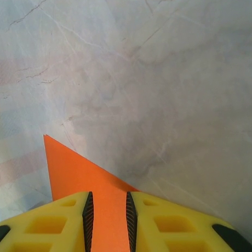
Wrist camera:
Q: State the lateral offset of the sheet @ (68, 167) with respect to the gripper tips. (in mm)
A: left 24 mm
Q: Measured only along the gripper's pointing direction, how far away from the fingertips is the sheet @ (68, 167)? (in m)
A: 0.034 m
